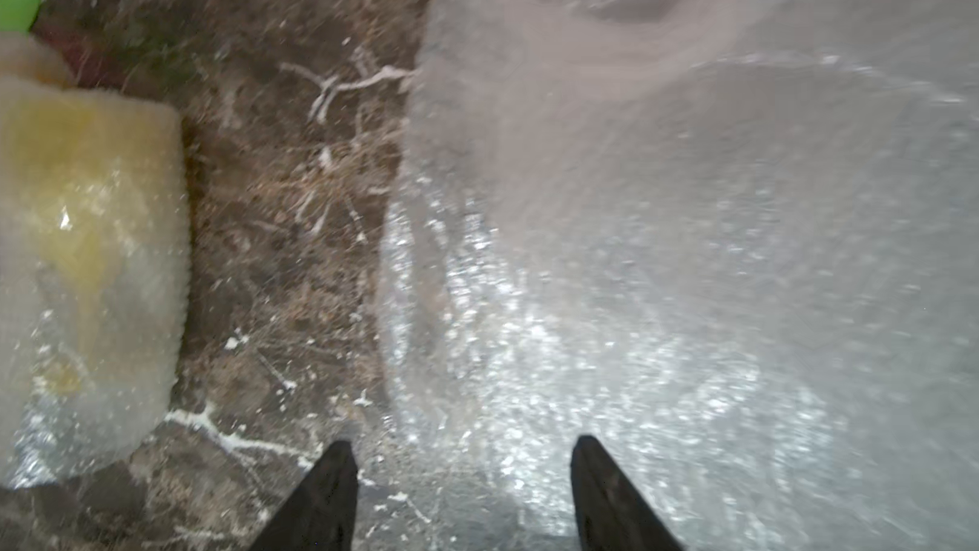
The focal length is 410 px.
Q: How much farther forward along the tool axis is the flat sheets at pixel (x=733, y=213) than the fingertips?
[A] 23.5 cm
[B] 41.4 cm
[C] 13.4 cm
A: [C] 13.4 cm
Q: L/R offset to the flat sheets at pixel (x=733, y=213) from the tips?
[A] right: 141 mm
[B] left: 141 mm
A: [A] right: 141 mm
